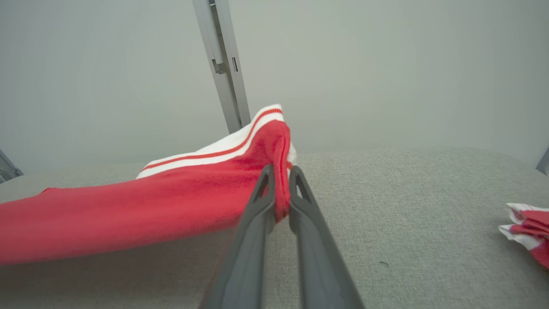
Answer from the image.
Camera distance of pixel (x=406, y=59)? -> Approximately 0.516 metres.
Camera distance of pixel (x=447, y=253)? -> Approximately 0.185 metres.
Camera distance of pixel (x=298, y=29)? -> Approximately 0.509 metres.
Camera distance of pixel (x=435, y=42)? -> Approximately 0.490 metres.
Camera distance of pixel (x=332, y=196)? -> Approximately 0.264 metres.
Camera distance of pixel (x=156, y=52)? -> Approximately 0.559 metres.
